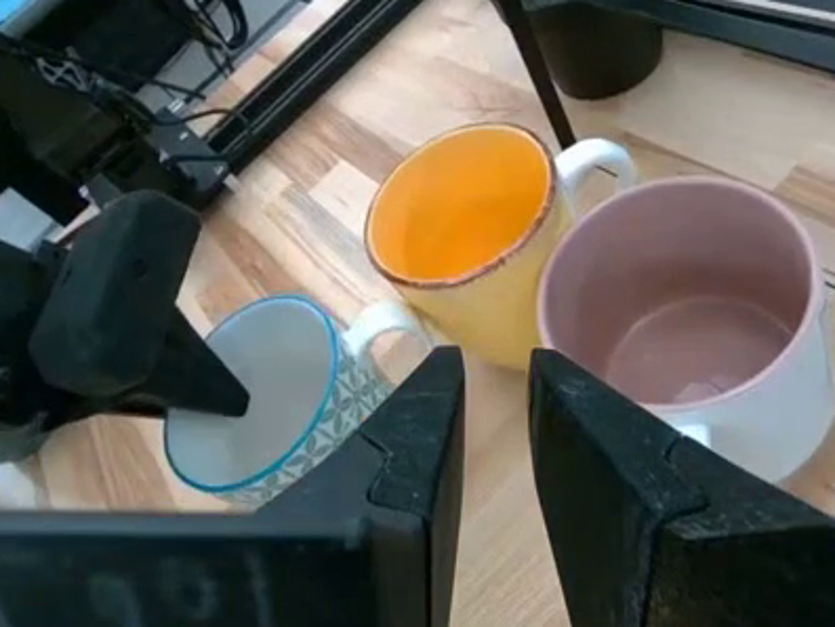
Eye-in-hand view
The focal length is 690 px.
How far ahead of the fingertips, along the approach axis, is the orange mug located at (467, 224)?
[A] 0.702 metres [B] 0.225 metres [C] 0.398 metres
B
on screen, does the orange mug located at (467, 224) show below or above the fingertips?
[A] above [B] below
A
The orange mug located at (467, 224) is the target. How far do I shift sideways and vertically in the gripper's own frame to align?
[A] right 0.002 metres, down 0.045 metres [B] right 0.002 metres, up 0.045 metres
A
